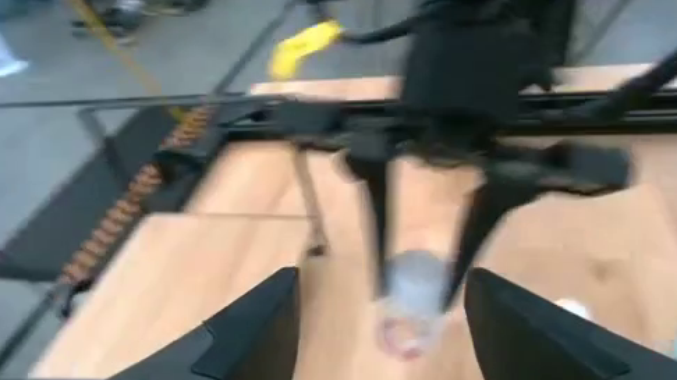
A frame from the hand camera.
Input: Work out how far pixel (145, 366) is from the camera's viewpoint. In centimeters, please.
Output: 6 centimeters
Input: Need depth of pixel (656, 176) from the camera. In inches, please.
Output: 19 inches
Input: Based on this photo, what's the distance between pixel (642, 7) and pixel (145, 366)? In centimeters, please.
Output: 331 centimeters
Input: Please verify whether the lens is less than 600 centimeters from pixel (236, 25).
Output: Yes
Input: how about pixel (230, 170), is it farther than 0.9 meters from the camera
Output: No
